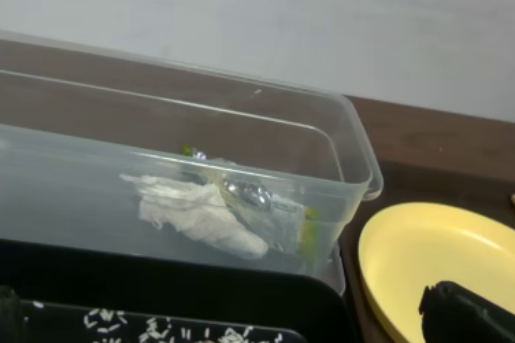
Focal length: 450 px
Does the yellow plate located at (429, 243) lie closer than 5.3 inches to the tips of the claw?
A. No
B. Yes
A
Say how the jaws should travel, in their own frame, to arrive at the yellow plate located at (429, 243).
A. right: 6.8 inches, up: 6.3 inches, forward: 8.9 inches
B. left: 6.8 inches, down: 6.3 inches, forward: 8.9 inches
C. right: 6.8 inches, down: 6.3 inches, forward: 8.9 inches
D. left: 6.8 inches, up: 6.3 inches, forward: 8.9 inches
C
